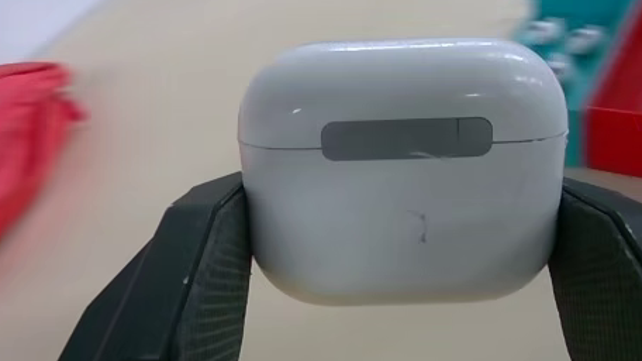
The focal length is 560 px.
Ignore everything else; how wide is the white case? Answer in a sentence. My estimate is 50 mm.
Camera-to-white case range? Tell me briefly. Looks like 88 mm.
